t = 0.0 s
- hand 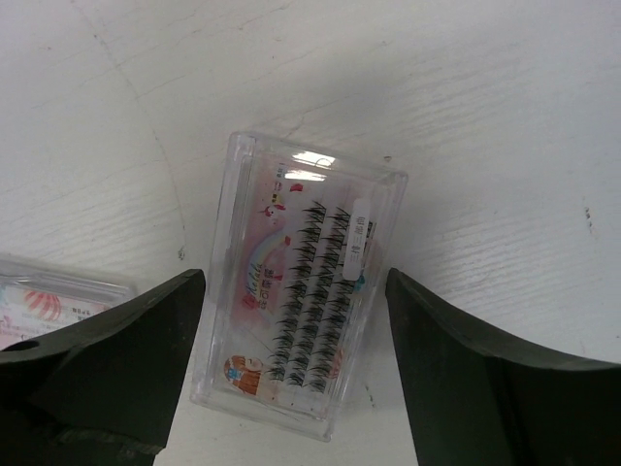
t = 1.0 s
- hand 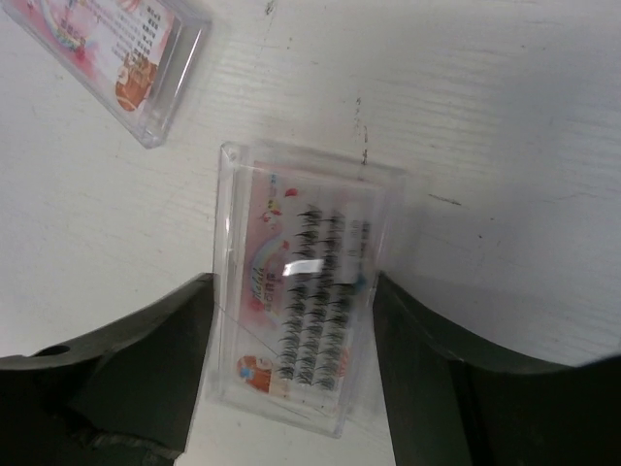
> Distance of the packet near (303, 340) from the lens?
15.9 cm
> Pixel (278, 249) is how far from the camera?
14.9 cm
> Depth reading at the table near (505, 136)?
11.7 cm
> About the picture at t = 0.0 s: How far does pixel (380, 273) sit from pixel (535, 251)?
5.7 cm
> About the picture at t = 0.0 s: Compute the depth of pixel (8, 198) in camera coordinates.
16.2 cm
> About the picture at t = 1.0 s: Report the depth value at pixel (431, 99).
12.4 cm
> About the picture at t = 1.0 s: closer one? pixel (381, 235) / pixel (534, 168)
pixel (534, 168)
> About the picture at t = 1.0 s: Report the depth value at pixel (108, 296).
24.4 cm
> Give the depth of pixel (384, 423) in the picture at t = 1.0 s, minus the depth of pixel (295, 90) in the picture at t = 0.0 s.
3.3 cm
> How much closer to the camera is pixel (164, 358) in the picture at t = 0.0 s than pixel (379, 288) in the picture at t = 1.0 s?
2.2 cm
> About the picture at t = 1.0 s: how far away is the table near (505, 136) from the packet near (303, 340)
10.6 cm
